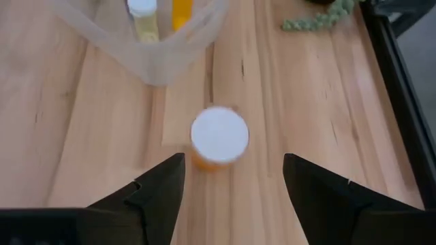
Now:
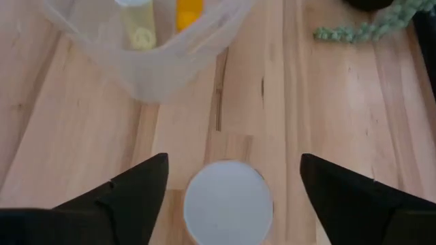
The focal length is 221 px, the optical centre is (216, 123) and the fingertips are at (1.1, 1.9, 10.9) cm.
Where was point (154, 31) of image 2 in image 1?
[157, 33]
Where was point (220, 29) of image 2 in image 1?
[205, 26]
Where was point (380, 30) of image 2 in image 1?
[330, 19]
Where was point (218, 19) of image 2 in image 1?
[203, 18]
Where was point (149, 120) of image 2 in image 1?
[160, 98]
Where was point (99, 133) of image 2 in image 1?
[125, 110]
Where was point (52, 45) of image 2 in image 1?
[83, 50]
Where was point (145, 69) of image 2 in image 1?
[157, 56]
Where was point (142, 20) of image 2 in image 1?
[149, 25]
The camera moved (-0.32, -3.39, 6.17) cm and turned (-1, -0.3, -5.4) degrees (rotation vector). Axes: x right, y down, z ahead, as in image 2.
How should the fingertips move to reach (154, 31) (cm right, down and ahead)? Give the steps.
Same point in image 1: (157, 33)
Lens distortion: small
Without the rotation = (157, 33) rotated by (1, 0.3, 5.4) degrees = (167, 23)
Disparity in x = 167 − 154 = 13 px
Pixels from centre = 167 − 216 = -49 px
Depth = (focal length × move right − pixels from centre × move ahead) / disparity = (221 × (-0.32) − (-49) × 6.17) / 13 = (-70.72 − (-302.33)) / 13 = 231.61 / 13 = 17.8 cm
Right of the camera = (x − centre x) × depth / focal length = (154 − 216) × 17.8 / 221 = -5.0 cm
Down from the camera = (y − centre y) × depth / focal length = (31 − 123) × 17.8 / 221 = -7.4 cm
Offset = (right, down, depth) − fingertips = (-5.0, -7.4, 17.8) − (1.1, 1.9, 10.9) = (-6.1, -9.3, 6.9) cm
If I closed now, would that point be between the fingertips? no
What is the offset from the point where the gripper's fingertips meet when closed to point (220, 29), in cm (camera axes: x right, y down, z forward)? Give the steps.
Same point in image 1: (205, 26)
Lens distortion: small
Without the rotation = (205, 26) rotated by (1, 0.3, 5.4) degrees = (216, 21)
Disparity in y = 21 − 29 = -8 px, too small to triangulate
Depth by eye ≈ 15.3 cm
Right of the camera = (x − centre x) × depth / focal length = (220 − 216) × 15.3 / 221 = 0.3 cm
Down from the camera = (y − centre y) × depth / focal length = (29 − 123) × 15.3 / 221 = -6.5 cm
Offset = (right, down, depth) − fingertips = (0.3, -6.5, 15.3) − (1.1, 1.9, 10.9) = (-0.8, -8.4, 4.4) cm
If I closed now, would that point be between the fingertips? no
